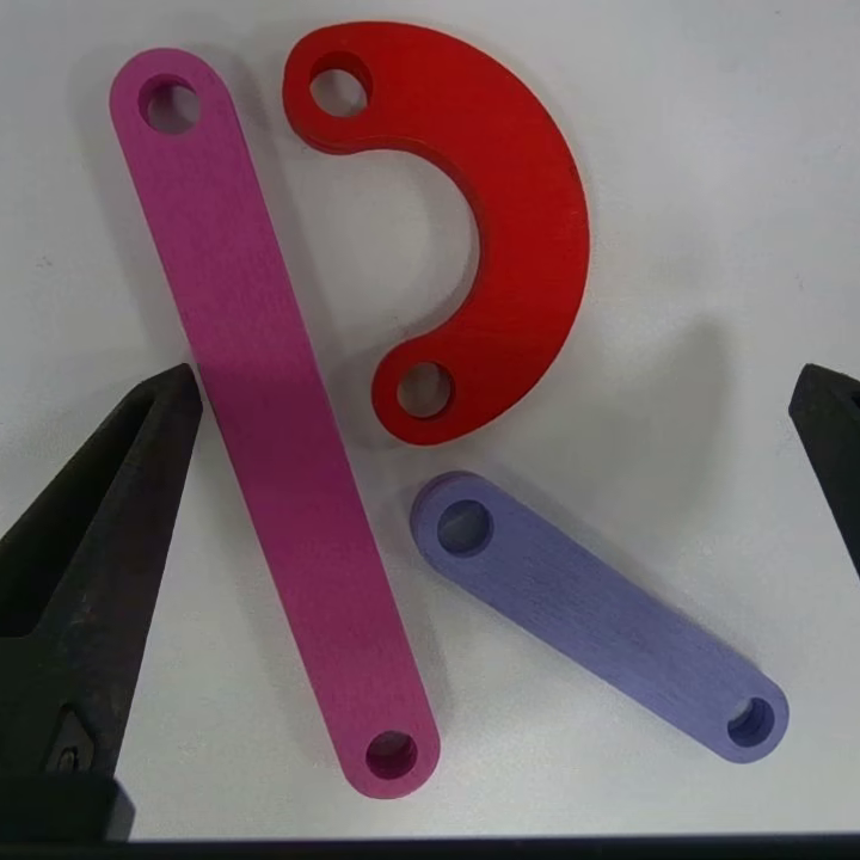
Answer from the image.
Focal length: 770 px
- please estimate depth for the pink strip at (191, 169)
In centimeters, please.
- 11.7 cm
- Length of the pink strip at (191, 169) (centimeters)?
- 12.7 cm
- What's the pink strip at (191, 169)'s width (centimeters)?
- 1.7 cm
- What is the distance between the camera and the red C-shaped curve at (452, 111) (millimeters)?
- 125 mm
